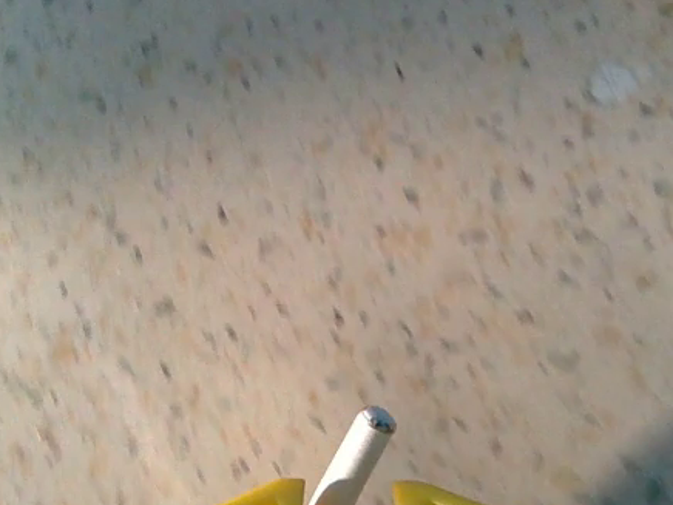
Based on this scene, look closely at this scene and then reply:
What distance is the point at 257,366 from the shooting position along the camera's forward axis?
0.384 ft

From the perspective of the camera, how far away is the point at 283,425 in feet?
0.376

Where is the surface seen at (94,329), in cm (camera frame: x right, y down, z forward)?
(-5.0, 1.6, 12.4)

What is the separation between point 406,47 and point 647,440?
8.4cm

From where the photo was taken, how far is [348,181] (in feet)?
0.384

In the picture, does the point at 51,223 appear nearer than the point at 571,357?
No

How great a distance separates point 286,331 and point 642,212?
0.068 m

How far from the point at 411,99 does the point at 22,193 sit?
8.5cm

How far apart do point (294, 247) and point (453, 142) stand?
3.6 centimetres

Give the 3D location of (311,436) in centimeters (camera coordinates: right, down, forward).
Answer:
(-0.5, 3.5, 11.4)

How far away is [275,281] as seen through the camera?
118mm

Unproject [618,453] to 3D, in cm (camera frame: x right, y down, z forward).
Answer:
(4.9, 3.5, 10.3)

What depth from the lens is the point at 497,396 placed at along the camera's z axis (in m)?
0.108

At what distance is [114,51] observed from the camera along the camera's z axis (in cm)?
13.0

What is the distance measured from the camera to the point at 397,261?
114 mm

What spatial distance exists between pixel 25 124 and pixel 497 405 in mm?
114

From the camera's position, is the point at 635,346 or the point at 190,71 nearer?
the point at 635,346

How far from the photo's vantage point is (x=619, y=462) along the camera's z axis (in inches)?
4.04

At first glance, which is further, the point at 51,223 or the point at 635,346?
the point at 51,223

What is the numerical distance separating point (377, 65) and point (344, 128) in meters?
0.014

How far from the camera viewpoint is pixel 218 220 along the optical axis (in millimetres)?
121
